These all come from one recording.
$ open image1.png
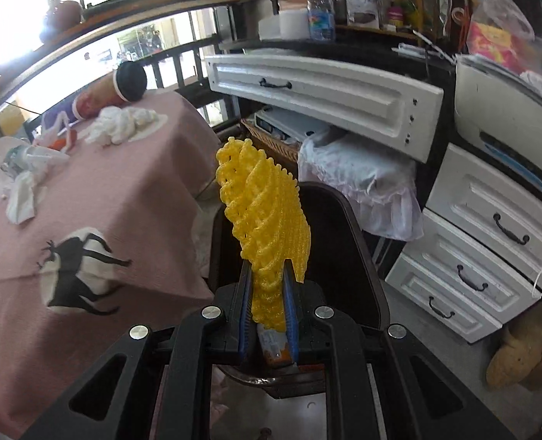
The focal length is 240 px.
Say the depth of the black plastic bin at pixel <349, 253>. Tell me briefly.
Roughly 337 mm.
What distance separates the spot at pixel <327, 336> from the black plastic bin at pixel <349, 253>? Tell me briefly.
Just about 284 mm.
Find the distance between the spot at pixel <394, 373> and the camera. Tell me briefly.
49 mm.
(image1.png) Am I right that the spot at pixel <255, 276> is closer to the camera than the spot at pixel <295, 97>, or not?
Yep.
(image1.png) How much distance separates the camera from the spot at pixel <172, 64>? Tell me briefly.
1104 mm.
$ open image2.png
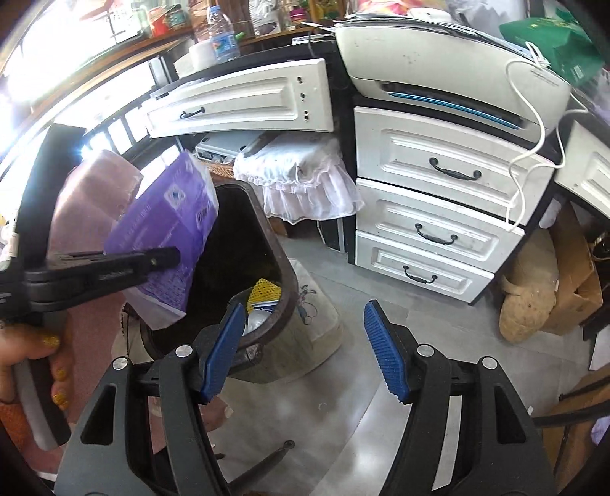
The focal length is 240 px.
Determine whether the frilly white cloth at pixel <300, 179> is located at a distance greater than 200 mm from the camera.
Yep.
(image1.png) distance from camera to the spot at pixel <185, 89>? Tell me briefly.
Looks like 1240 mm.
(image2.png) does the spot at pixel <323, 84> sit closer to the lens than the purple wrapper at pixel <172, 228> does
Nope.
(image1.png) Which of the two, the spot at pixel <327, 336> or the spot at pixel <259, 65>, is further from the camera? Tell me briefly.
the spot at pixel <259, 65>
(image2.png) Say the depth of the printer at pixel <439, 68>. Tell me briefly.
227 mm from the camera.
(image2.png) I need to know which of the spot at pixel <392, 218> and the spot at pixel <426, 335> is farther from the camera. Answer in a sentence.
The spot at pixel <426, 335> is more distant.
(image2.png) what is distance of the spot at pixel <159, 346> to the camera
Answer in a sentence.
The depth is 233 mm.
